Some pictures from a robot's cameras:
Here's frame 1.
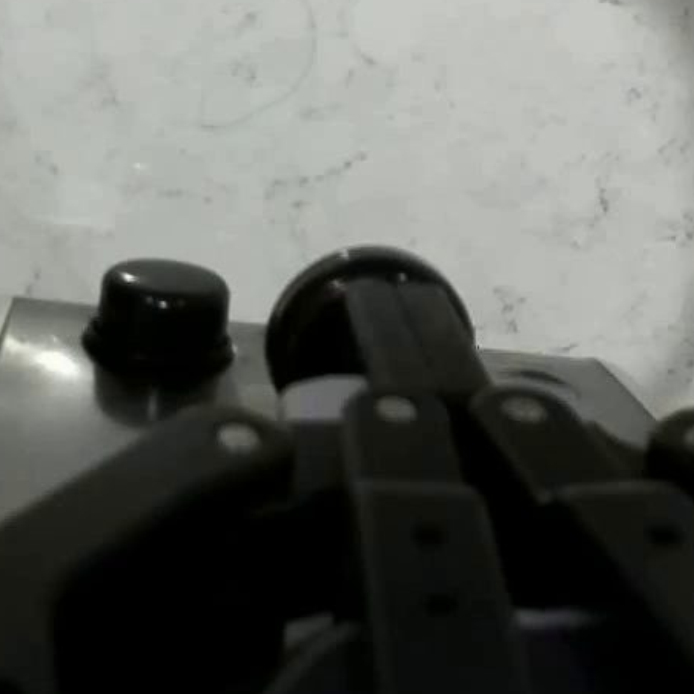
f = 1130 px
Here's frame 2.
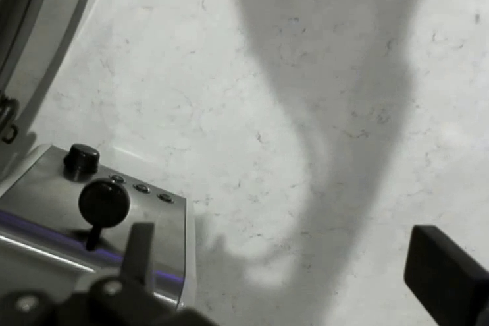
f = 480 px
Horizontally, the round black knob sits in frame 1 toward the left.
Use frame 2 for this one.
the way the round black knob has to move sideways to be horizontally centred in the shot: right.
